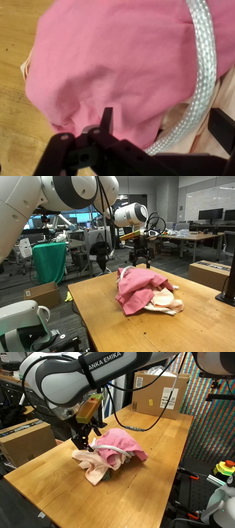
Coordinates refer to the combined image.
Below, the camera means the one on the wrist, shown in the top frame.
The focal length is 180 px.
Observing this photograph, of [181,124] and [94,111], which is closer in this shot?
[181,124]

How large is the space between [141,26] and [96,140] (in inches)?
3.68

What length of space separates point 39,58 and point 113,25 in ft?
0.28

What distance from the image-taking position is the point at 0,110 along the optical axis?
0.36 metres

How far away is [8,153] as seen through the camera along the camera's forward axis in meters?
0.35

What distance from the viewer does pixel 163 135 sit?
0.19 m

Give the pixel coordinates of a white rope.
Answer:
(205, 78)

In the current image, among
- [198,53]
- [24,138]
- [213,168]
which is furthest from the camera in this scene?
[24,138]

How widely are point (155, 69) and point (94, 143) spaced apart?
76 millimetres

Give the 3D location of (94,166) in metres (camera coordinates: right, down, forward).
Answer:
(-0.014, 0.050, 0.115)

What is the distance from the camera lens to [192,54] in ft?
0.46

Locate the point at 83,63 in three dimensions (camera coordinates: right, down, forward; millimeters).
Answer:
(-29, -21, 156)

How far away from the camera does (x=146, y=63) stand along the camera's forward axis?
0.14 meters

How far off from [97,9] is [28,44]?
9.87 inches

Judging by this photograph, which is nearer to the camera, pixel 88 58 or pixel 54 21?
pixel 88 58

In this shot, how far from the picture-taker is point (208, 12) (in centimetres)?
13.0

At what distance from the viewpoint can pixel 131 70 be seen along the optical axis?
14.8cm

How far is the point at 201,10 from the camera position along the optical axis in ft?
0.43

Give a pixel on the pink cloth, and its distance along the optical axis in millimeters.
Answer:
(122, 53), 146 millimeters
